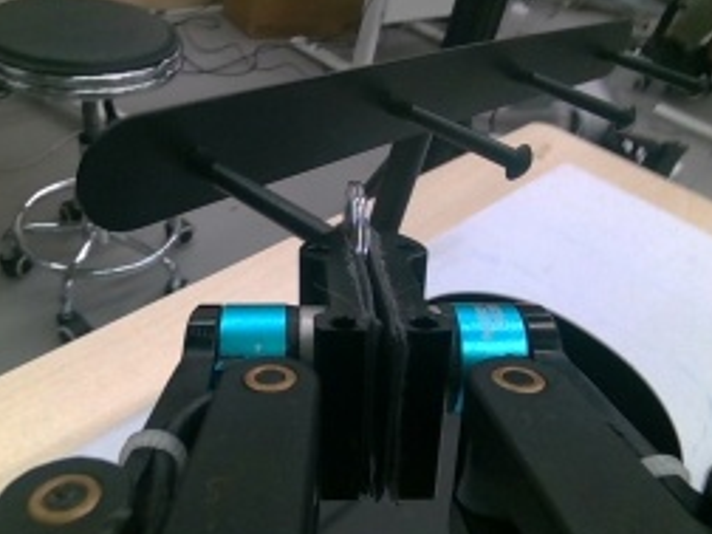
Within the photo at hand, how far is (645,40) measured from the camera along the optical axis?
3004 mm

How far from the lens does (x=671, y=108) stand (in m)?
2.634

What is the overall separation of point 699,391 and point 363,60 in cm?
199.2

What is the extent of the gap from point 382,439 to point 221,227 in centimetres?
141.3

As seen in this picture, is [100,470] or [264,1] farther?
[264,1]

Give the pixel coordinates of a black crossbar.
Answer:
[340, 108]

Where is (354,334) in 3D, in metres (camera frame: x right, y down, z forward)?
(0.000, 0.009, 0.083)

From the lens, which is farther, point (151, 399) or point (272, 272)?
point (272, 272)

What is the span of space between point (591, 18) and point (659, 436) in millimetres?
3777

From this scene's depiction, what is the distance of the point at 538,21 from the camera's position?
11.085ft

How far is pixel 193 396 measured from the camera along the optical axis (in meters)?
0.079

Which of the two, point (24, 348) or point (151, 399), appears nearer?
point (151, 399)

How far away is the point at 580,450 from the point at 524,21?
361.1cm

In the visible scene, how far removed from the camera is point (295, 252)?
43.7 cm

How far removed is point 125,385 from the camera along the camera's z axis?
1.035 ft

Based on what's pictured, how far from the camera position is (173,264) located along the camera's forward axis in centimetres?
131.8

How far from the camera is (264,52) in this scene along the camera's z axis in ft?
7.805

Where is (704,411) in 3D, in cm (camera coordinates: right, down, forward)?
(20.3, 8.4, 37.3)
